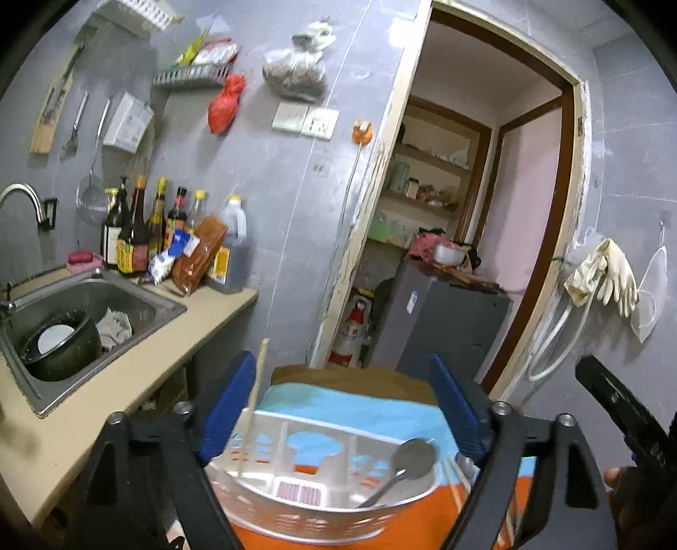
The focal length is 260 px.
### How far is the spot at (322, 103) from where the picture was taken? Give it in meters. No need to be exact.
0.59 meters

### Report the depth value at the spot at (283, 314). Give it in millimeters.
757 millimeters

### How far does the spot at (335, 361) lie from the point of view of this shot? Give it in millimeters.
1796 millimeters

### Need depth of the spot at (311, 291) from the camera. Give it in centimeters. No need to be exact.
74 centimeters

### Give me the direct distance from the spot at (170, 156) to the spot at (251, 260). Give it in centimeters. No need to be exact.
47 centimeters

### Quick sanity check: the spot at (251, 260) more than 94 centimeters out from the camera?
Nope

